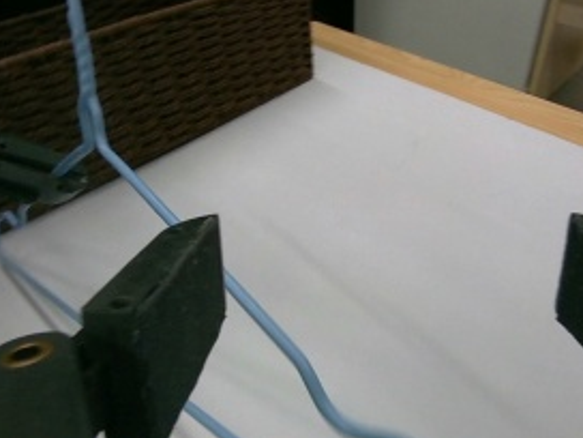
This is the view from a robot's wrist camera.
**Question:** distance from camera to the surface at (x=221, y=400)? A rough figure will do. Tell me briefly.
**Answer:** Looks like 0.27 meters.

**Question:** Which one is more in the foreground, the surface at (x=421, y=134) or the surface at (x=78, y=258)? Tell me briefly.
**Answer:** The nearer one is the surface at (x=78, y=258).

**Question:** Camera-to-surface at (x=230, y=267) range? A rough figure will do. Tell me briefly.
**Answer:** Approximately 0.35 meters.

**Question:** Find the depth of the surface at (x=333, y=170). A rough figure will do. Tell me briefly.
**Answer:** Its depth is about 0.41 meters.

